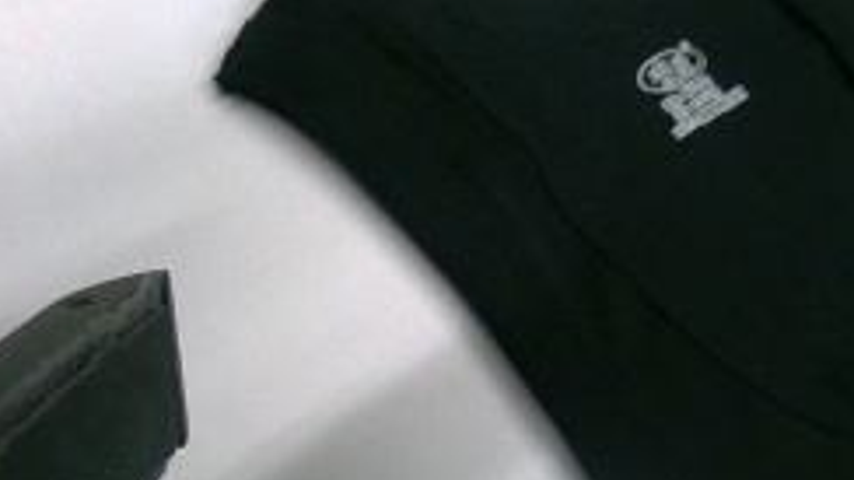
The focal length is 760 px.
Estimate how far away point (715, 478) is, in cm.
15.4
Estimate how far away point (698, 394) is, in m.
0.16
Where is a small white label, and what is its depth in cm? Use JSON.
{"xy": [687, 89], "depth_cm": 19.9}
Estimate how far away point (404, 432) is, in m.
0.14
